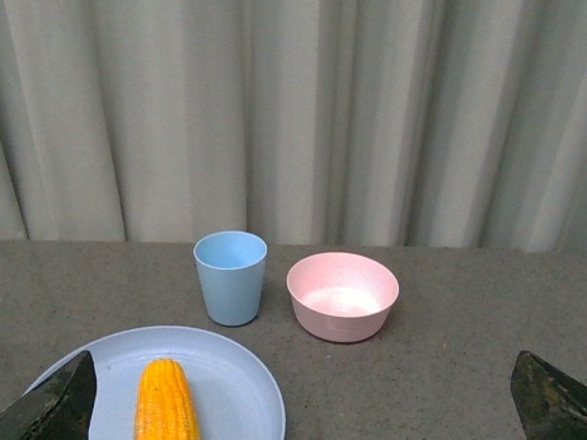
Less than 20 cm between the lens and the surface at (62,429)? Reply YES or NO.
YES
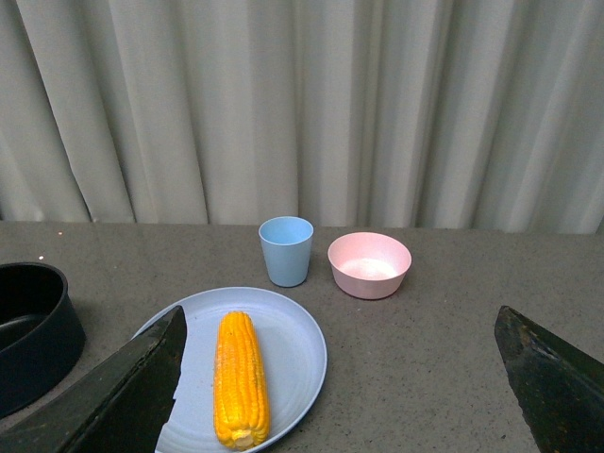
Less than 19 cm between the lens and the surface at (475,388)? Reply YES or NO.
NO
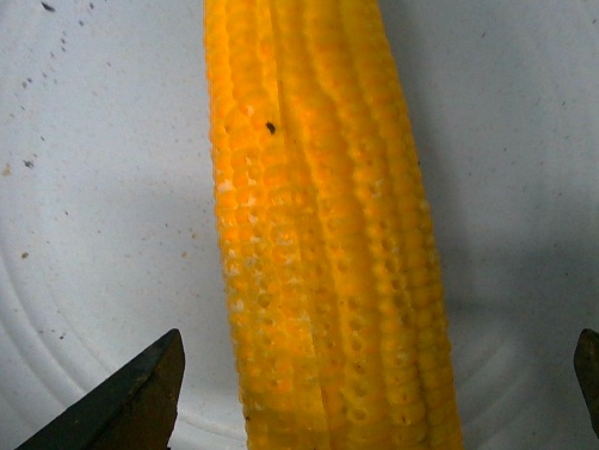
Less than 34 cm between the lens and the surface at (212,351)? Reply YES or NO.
YES
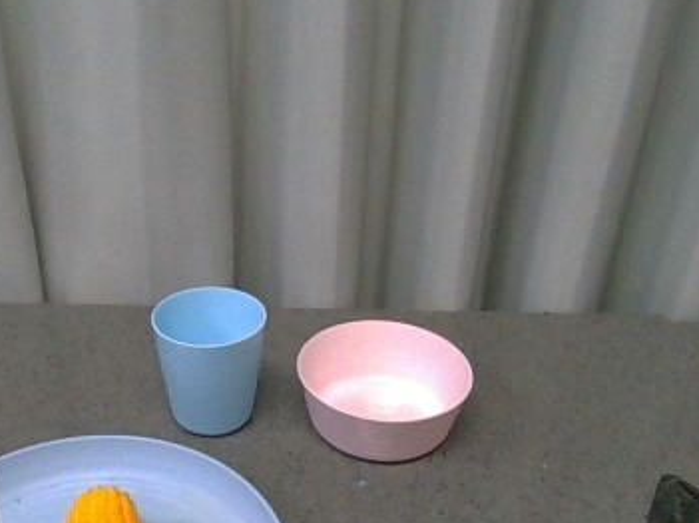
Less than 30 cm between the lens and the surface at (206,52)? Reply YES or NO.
NO
